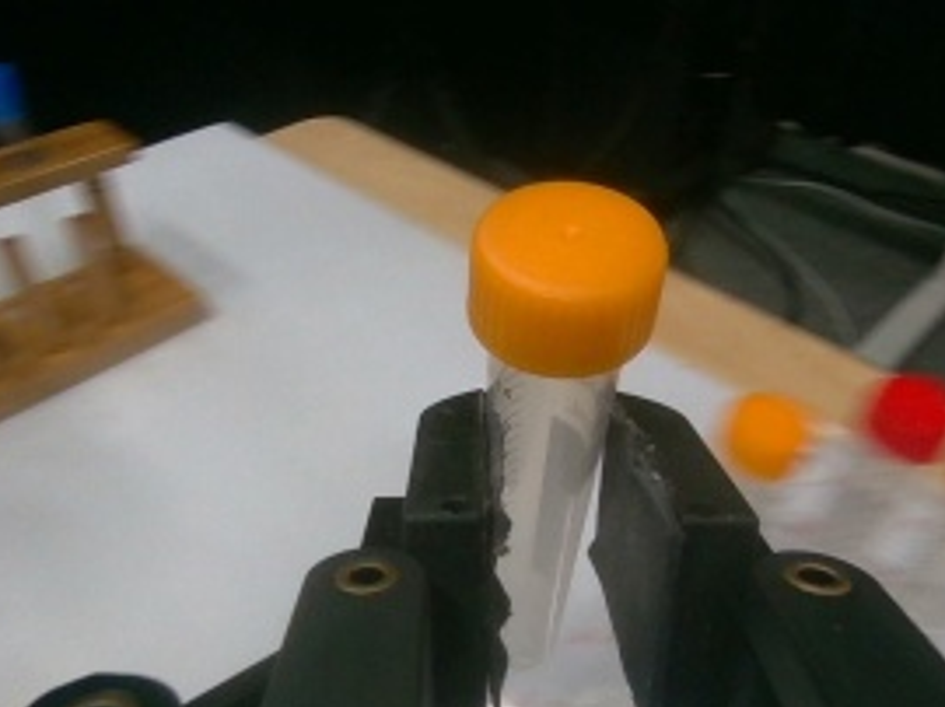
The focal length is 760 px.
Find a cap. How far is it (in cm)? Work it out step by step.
Location: (768, 428)
Endpoints: (730, 416), (802, 452)
Span in the image = sqrt((802 - 730)^2 + (452 - 416)^2) = 80 px
Actual span ≈ 1.8 cm
Depth = focal length * actual span / span in the image = 760 * 1.8 / 80 = 17.1 cm
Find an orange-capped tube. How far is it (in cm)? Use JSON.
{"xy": [568, 267], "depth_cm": 6.3}
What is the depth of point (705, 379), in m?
0.372
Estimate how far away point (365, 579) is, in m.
0.069
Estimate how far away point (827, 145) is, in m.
1.985
